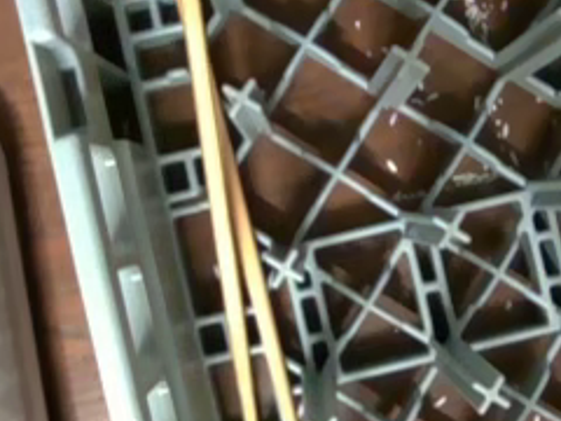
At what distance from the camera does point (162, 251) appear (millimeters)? 291 millimetres
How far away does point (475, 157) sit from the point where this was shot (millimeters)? 310 millimetres
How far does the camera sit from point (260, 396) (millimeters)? 313 millimetres
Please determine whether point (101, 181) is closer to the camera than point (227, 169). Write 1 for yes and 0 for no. 1
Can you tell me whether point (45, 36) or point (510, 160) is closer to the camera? point (45, 36)
